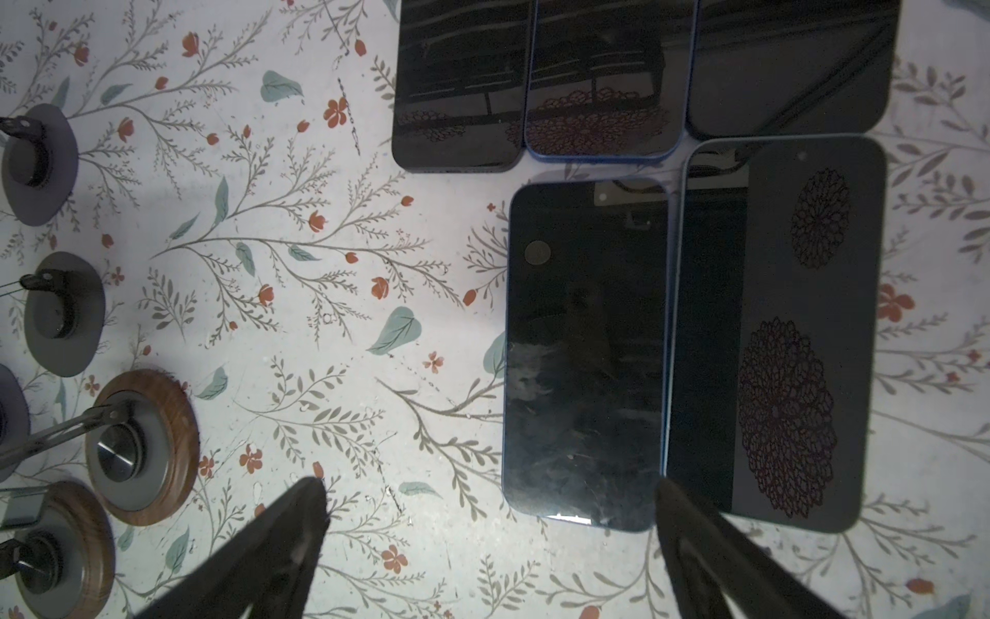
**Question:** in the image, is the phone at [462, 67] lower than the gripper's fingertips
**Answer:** no

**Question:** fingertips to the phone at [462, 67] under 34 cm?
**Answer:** yes

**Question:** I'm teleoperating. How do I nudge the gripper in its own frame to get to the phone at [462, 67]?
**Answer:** 1.7 cm to the left / 11.0 cm up / 15.1 cm forward

